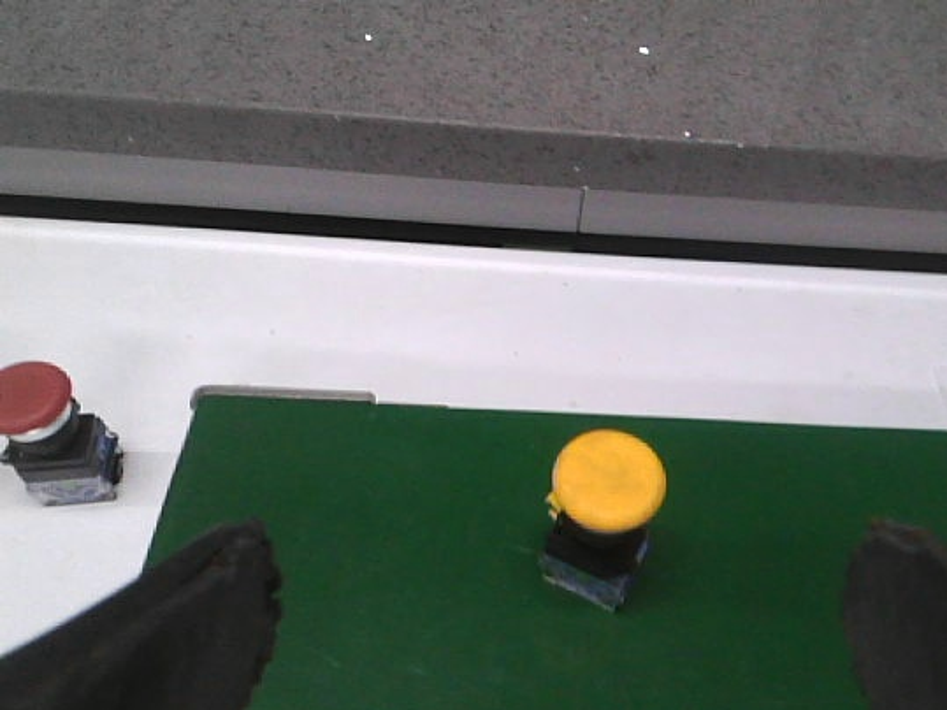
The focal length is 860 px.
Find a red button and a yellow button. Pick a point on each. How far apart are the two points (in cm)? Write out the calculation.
Red button: pixel (32, 387), depth ≈ 36.9 cm
Yellow button: pixel (610, 482), depth ≈ 28.6 cm
Offset in the image plane ≈ 24.3 cm
Depth offset = 36.9 − 28.6 = 8.3 cm
Total distance = √(offset in the image plane² + depth offset²) = √(24.3² + 8.3²) = 25.7 cm
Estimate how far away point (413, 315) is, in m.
0.501
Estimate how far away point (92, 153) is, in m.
0.491
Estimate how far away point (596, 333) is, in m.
0.503
